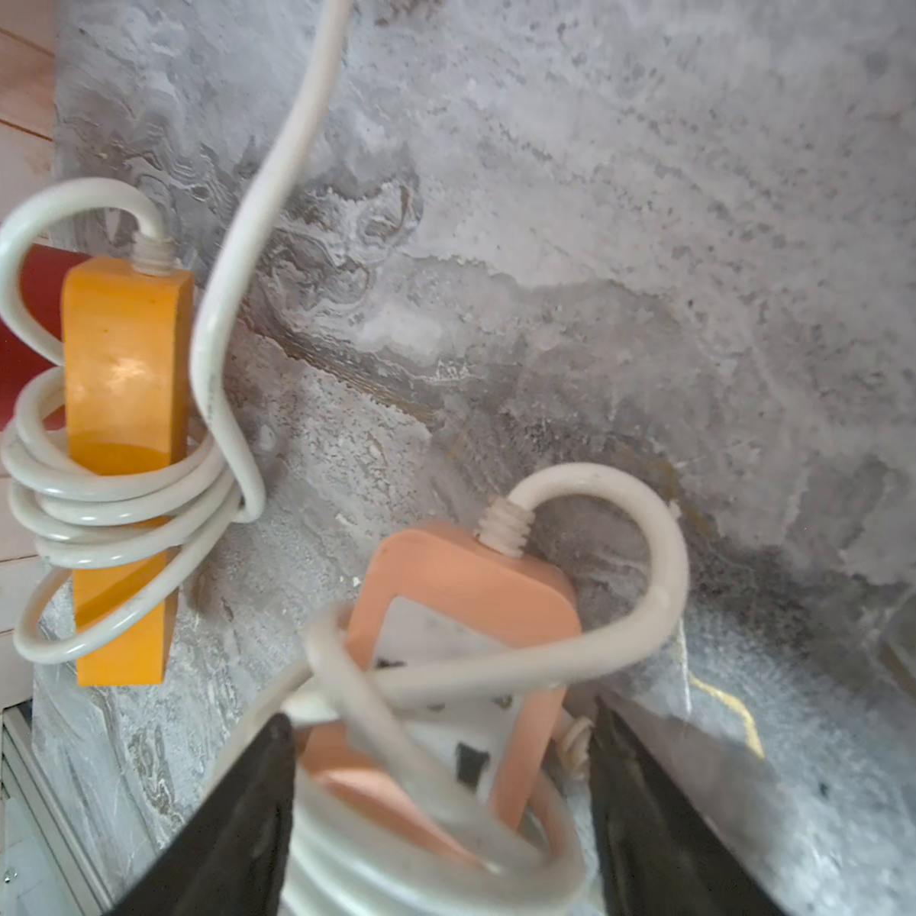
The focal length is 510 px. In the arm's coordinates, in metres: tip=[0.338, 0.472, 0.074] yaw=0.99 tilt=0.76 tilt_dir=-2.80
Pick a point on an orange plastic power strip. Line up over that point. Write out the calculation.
Orange plastic power strip: at (123, 476)
Going straight down, the gripper lands at: (485, 715)
Error right in the picture ≈ -0.130 m
Error up in the picture ≈ 0.041 m
Picture right, in the arm's axes = (cos(yaw), sin(yaw)) = (cos(0.99), sin(0.99)) = (0.549, 0.836)
Picture up, in the arm's axes = (-sin(yaw), cos(yaw)) = (-0.836, 0.549)
Move = error right × picture right + error up × picture up = -0.130 × (0.549, 0.836) + 0.041 × (-0.836, 0.549) = (-0.106, -0.086) m
New position = tip + move = (0.338, 0.472) + (-0.106, -0.086) = (0.232, 0.386) m
Distance to move = √((-0.106)² + (-0.086)²) = 0.136 m
Already lined up (within 0.02 m)? 0.136 ≥ 0.02, so no
